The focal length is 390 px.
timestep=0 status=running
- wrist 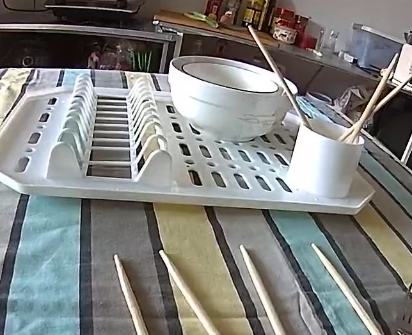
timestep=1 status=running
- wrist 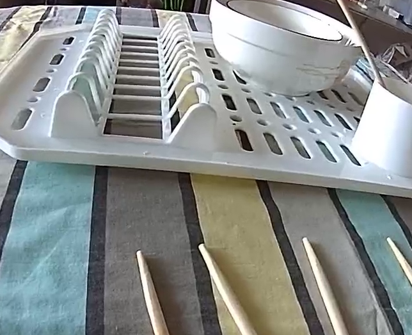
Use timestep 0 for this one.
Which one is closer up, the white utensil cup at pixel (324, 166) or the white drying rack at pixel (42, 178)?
the white drying rack

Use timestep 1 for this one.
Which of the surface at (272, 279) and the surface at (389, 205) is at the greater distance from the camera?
the surface at (389, 205)

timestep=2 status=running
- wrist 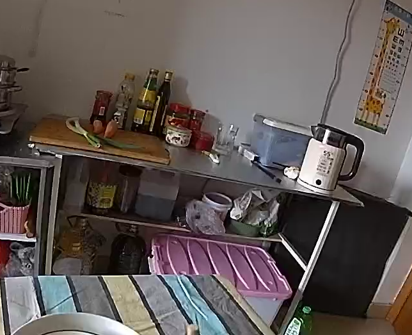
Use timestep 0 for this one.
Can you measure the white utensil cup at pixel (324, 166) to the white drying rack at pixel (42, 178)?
254mm

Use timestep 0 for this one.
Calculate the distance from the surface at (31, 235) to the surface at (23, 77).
421mm

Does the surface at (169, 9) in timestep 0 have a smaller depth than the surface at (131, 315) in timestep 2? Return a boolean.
false

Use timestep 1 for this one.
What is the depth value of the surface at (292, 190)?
259mm

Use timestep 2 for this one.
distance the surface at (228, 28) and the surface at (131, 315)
1361mm

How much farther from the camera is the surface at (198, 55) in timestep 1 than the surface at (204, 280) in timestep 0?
170mm

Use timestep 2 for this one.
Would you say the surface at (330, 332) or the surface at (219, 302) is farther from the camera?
the surface at (330, 332)

